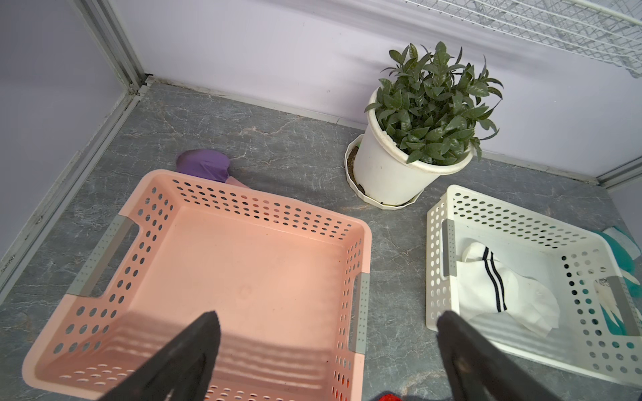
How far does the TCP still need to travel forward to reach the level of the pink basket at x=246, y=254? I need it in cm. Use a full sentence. The gripper's remaining advance to be level with the pink basket at x=246, y=254 is 20.4 centimeters.
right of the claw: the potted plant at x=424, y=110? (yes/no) yes
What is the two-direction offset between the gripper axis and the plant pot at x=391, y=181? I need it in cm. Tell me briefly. The gripper should go 10.7 centimeters right and 5.2 centimeters down.
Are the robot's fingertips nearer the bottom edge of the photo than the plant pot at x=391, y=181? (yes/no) Yes.
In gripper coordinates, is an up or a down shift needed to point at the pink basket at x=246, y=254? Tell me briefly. You'd move down.
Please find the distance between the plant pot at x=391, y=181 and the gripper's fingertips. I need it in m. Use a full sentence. The straight-line distance between the gripper tips and the plant pot at x=391, y=181 is 0.292 meters.
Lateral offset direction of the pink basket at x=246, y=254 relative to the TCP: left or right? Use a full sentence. Aligning the TCP with the pink basket at x=246, y=254 requires a shift to the left.
